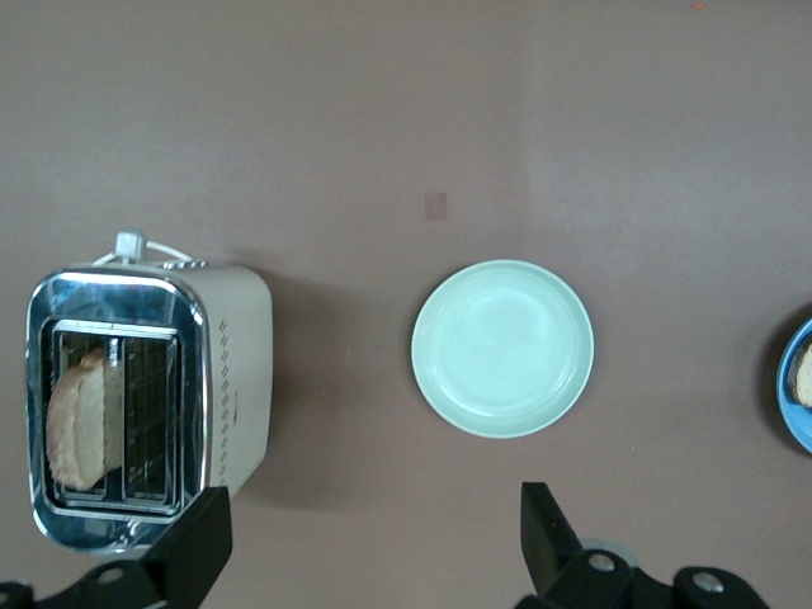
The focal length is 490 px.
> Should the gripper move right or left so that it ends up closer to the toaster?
Left
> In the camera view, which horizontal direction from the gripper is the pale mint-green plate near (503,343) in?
Right
